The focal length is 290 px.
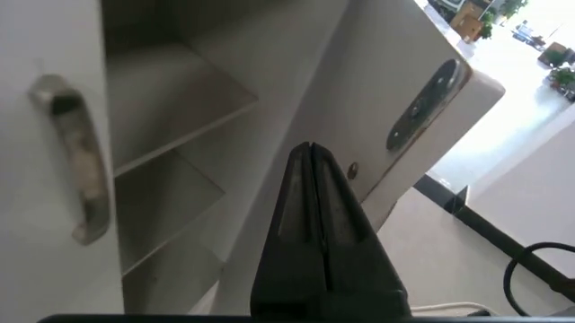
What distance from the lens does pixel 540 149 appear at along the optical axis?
1.034 m

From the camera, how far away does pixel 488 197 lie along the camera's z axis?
1138 millimetres

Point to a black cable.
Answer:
[507,283]

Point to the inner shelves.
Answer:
(171, 99)
